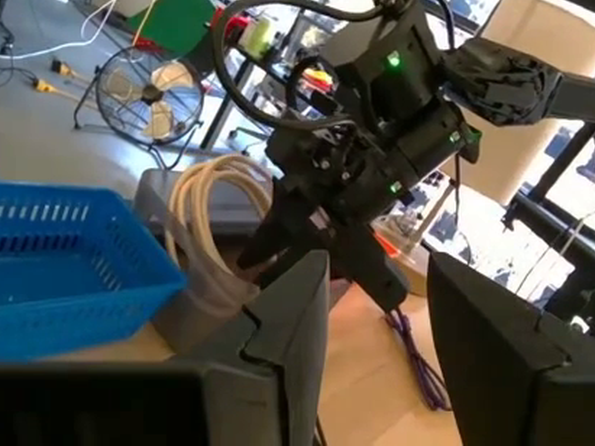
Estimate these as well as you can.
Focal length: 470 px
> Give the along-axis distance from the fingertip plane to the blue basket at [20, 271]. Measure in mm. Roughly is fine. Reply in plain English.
About 181 millimeters, forward only.
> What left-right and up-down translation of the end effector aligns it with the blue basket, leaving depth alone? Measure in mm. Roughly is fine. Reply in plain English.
Move the gripper 224 millimeters to the left and 105 millimeters down.
